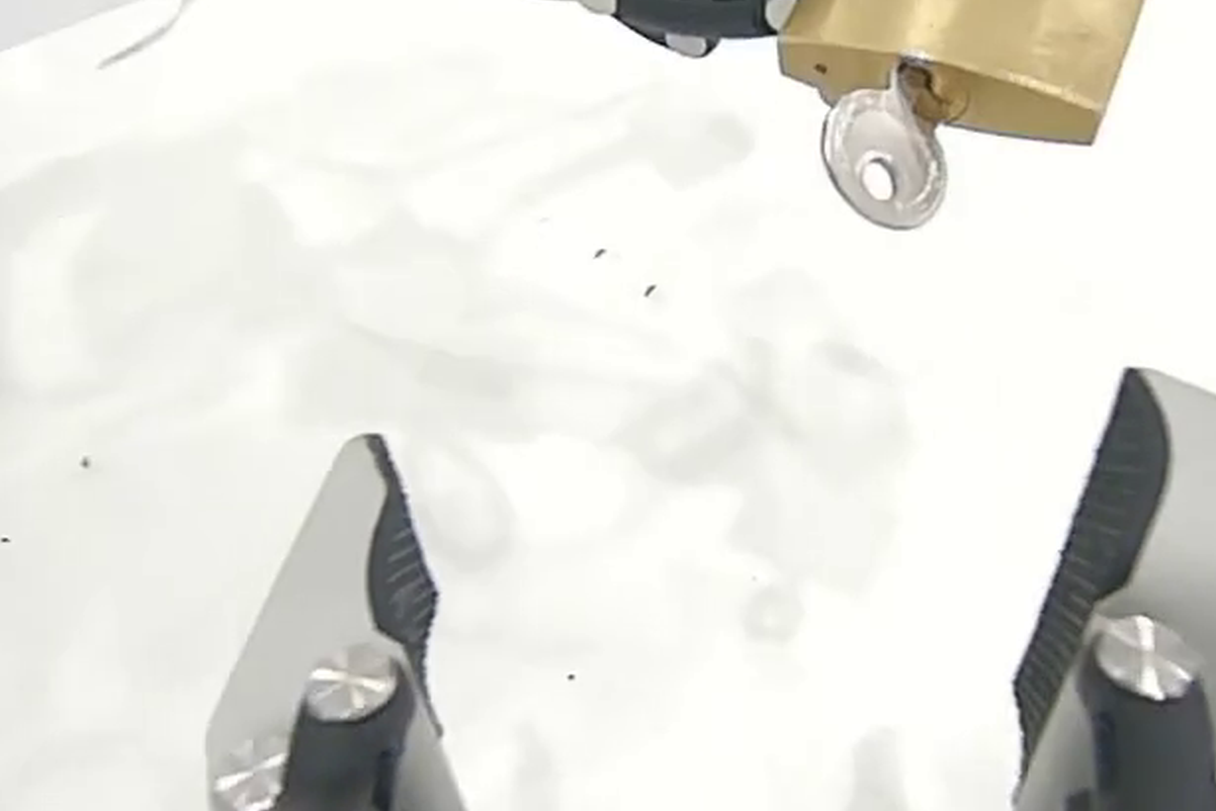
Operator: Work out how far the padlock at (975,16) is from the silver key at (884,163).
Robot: 0.9 in
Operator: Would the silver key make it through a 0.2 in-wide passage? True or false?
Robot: false
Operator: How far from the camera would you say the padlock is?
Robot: 5.0 in
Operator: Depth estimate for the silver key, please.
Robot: 5.2 in
